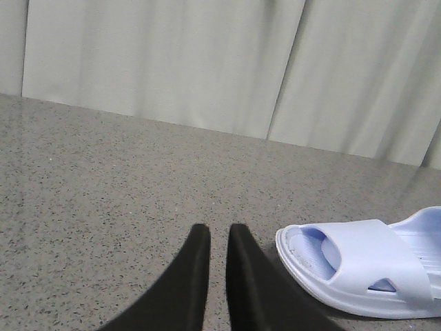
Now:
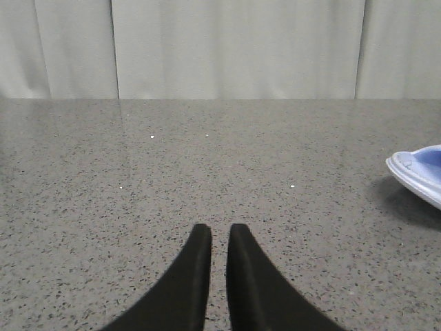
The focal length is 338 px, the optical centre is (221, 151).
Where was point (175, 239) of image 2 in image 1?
[50, 312]
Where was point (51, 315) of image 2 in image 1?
out of view
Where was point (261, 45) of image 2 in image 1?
[188, 71]
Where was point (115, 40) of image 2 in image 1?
[26, 32]
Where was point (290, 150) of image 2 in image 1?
[196, 197]
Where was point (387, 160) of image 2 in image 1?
[277, 235]
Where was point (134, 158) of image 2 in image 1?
[23, 189]
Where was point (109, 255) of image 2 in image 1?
out of view
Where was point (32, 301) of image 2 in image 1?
out of view
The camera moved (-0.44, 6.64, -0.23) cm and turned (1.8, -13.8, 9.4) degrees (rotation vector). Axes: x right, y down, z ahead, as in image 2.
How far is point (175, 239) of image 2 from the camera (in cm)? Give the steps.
Match in image 1: (50, 312)
Lens distortion: small
Without the rotation = (50, 312) rotated by (-1.8, 13.8, -9.4) degrees = (167, 330)
Shift in y = 330 - 239 = 91 px
Pixels from centre = 330 - 151 = 179 px
Depth = (focal length * move down - pixels from centre * move ahead) / shift = (338 * 6.64 - 179 * (-0.23)) / 91 = (2244.32 - (-41.17)) / 91 = 2285.49 / 91 = 25.1 cm
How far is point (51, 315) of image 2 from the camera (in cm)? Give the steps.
Match in image 1: out of view, so can't triangulate
Depth ≈ 19.4 cm
